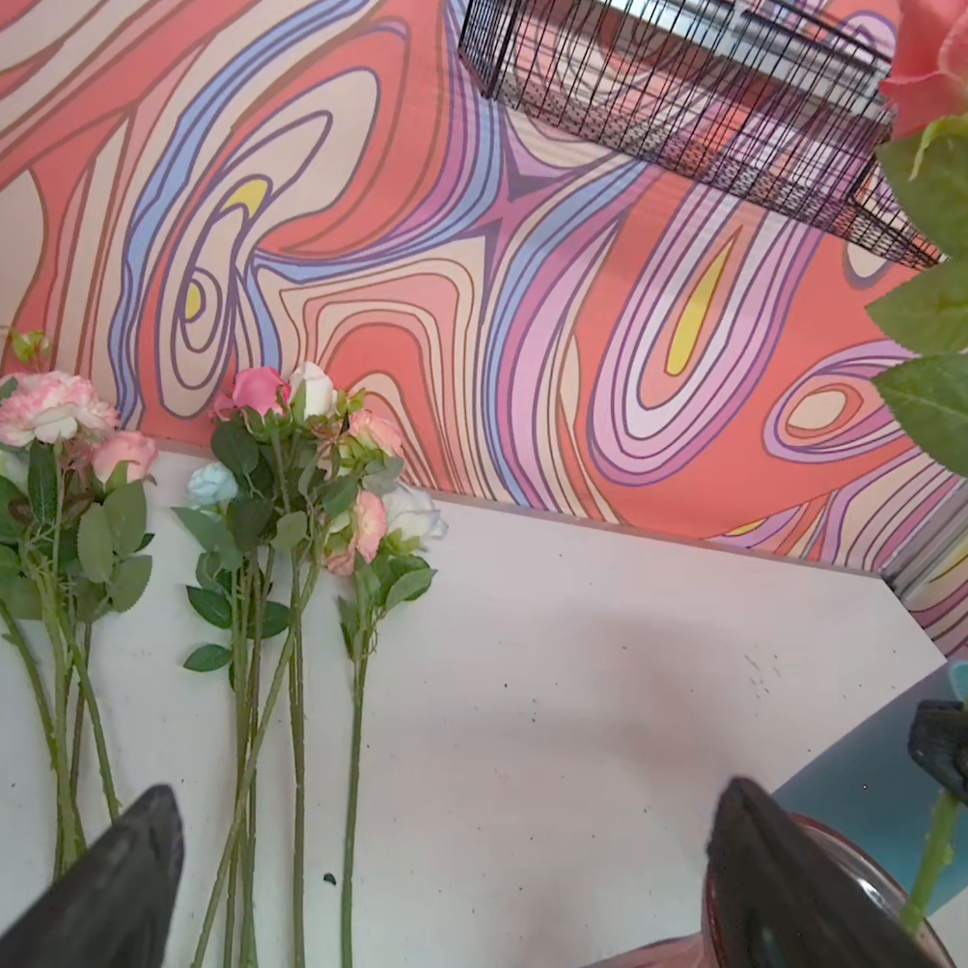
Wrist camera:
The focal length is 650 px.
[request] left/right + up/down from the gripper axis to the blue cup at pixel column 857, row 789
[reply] 25.1 centimeters to the right; 25.5 centimeters down
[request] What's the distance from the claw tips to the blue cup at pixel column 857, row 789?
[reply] 40.9 centimeters
